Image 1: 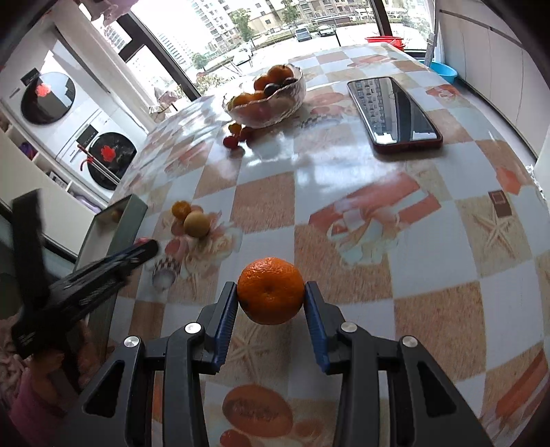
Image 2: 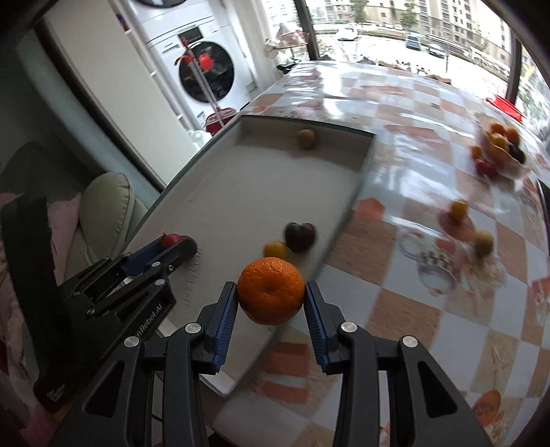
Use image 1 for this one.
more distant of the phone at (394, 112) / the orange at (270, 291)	phone
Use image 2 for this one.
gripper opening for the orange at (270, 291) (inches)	1.4
